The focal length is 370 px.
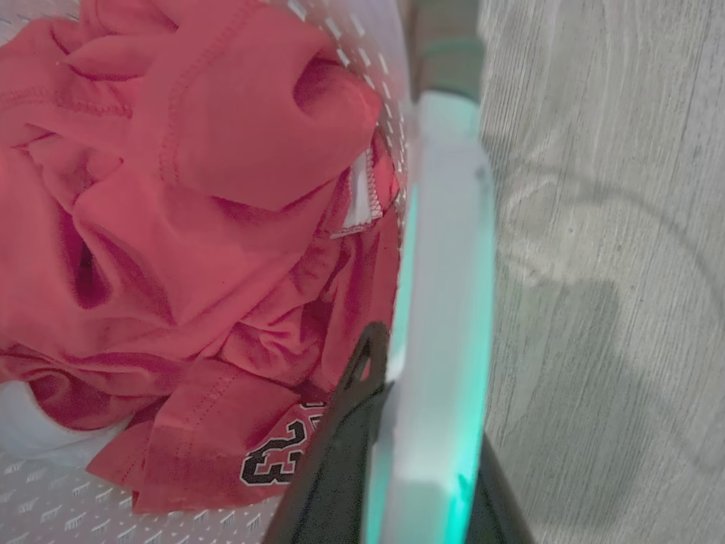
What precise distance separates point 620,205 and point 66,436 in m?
0.320

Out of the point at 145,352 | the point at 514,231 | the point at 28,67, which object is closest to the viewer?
the point at 28,67

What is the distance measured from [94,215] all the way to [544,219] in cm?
22.0

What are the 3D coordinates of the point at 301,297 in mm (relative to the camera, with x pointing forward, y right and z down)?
(184, -30, 12)

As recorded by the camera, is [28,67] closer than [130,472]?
Yes

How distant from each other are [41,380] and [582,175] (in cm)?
31.4

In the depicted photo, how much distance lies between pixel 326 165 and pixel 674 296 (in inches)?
8.39

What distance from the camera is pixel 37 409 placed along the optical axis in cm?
19.4

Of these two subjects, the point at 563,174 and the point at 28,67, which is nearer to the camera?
the point at 28,67

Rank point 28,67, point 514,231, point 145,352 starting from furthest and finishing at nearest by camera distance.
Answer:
1. point 514,231
2. point 145,352
3. point 28,67

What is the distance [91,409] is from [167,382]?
4.4 cm

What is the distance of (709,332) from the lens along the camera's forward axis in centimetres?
20.2

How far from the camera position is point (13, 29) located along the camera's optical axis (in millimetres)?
176

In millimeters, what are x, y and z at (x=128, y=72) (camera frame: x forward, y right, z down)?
(148, -90, -77)

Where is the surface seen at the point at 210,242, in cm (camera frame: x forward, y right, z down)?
(15.5, -6.1, -1.2)

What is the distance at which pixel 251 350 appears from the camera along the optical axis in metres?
0.194

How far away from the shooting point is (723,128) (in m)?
0.188

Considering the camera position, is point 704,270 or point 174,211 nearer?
point 174,211

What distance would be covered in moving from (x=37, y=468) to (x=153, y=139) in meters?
0.186

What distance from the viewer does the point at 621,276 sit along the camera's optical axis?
20.6 centimetres

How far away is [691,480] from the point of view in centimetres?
21.4

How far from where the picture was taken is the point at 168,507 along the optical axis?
18.3cm

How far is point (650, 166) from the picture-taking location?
7.74 inches
